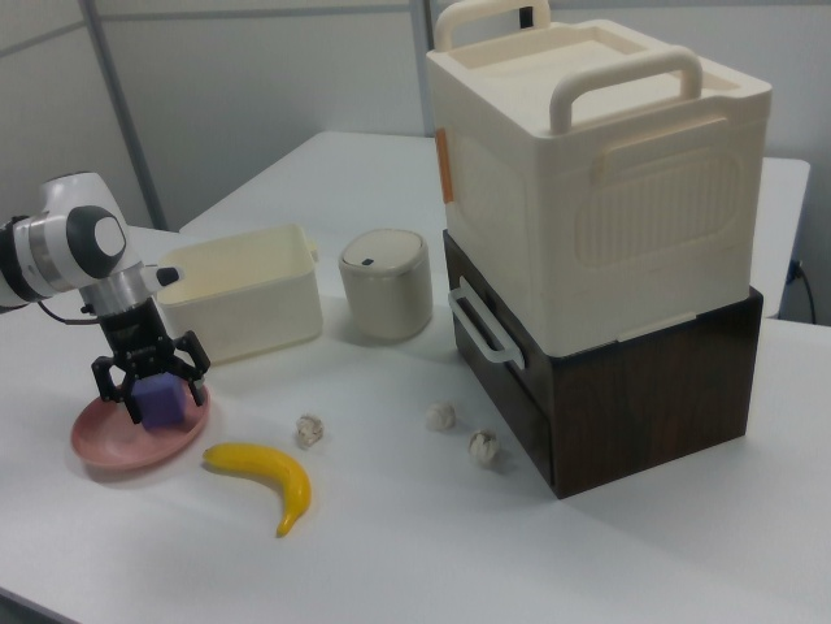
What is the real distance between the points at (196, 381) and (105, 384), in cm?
12.3
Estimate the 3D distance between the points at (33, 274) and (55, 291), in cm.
3.6
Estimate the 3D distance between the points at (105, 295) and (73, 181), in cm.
14.9
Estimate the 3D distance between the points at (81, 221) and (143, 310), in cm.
16.8
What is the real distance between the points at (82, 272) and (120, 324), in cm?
13.3
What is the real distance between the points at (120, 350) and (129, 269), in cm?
11.1
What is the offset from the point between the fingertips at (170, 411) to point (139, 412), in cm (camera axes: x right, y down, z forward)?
-4.5, 0.2, 0.3
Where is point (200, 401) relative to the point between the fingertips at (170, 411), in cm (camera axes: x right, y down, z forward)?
4.5, -1.6, -1.1
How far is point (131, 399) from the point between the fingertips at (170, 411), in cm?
5.6
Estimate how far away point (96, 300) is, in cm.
102.2
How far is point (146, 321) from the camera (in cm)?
105.3
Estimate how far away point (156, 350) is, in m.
1.080
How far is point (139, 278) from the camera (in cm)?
104.2
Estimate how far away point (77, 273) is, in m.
0.920
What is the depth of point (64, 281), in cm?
92.6
